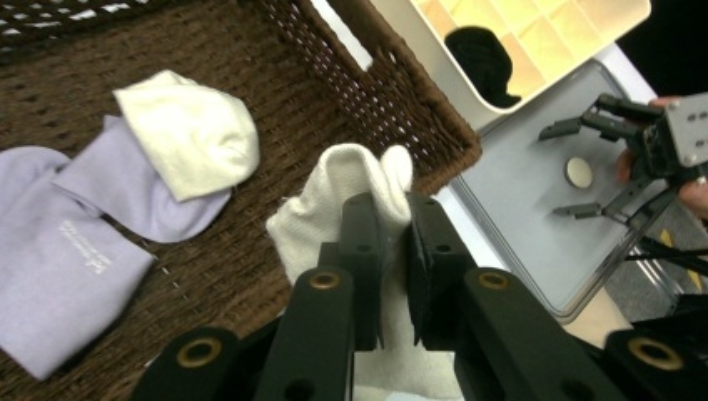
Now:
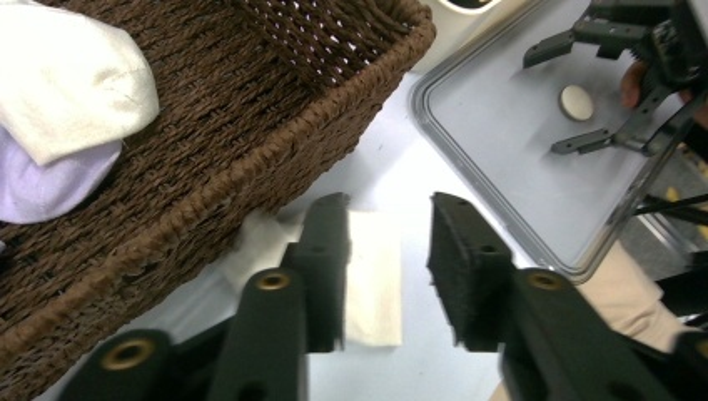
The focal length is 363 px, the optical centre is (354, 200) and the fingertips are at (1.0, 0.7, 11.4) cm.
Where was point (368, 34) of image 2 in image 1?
[430, 137]
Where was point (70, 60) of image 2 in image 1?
[208, 126]
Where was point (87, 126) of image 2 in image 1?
[215, 176]
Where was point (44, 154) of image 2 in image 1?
[184, 195]
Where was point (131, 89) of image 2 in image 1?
[245, 148]
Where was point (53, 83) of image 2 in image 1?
[195, 143]
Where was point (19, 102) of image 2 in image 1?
[173, 157]
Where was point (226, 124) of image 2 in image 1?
[305, 175]
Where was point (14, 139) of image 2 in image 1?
[163, 180]
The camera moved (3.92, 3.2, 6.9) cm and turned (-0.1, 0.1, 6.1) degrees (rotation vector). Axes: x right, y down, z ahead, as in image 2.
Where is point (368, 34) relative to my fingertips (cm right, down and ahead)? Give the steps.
Same point in image 1: (430, 137)
Lens distortion: small
Corrected for the turn = (430, 137) rotated by (0.1, -0.1, -6.1) degrees = (422, 129)
Disparity in y = 129 - 34 = 95 px
Pixels from centre = 129 - 200 = -71 px
Depth = (focal length * move down - pixels from centre * move ahead) / disparity = (363 * 3.2 - (-71) * 6.9) / 95 = (1161.6 - (-489.9)) / 95 = 1651.5 / 95 = 17.4 cm
Right of the camera = (x - centre x) * depth / focal length = (368 - 354) * 17.4 / 363 = 0.7 cm
Down from the camera = (y - centre y) * depth / focal length = (34 - 200) * 17.4 / 363 = -8.0 cm
Offset = (right, down, depth) - fingertips = (0.7, -8.0, 17.4) - (1.0, 0.7, 11.4) = (-0.3, -8.7, 6.0) cm
Between the fingers? no
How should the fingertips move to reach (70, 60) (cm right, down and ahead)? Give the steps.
Same point in image 1: (208, 126)
Lens distortion: small
Corrected for the turn = (208, 126) rotated by (0.1, -0.1, -6.1) degrees = (200, 141)
Disparity in x = 200 - 70 = 130 px
Pixels from centre = 200 - 354 = -154 px
Depth = (focal length * move right - pixels from centre * move ahead) / disparity = (363 * 3.92 - (-154) * 6.9) / 130 = (1422.96 - (-1062.6)) / 130 = 2485.56 / 130 = 19.1 cm
Right of the camera ~ -15.1 cm
Down from the camera ~ -7.4 cm
Offset = (right, down, depth) - fingertips = (-15.1, -7.4, 19.1) - (1.0, 0.7, 11.4) = (-16.1, -8.1, 7.7) cm
Between the fingers? no
